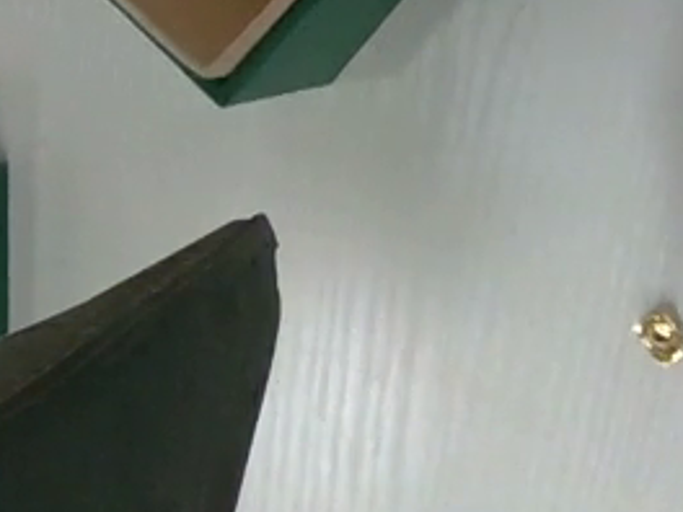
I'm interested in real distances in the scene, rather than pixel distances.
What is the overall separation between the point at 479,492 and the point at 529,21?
0.396ft

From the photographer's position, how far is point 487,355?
286mm

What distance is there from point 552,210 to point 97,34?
126 mm

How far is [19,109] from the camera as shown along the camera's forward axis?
12.41 inches

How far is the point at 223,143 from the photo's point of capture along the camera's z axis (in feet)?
0.98

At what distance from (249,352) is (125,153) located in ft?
0.57

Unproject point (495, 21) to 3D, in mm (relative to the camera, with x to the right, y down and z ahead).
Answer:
(37, -56, 265)

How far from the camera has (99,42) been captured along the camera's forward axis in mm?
303

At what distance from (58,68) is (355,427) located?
0.396ft

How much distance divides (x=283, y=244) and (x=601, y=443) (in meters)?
0.10

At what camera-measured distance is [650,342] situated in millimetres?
268

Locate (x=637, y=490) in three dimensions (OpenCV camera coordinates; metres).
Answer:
(0.074, 0.059, 0.280)

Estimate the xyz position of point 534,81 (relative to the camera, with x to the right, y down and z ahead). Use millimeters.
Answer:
(46, -42, 266)

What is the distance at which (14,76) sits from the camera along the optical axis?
0.31m

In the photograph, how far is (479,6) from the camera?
266mm

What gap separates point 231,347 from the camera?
13.9 centimetres

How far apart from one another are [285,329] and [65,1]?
3.99 inches

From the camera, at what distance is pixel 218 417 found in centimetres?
13.5

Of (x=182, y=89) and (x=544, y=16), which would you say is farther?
(x=182, y=89)
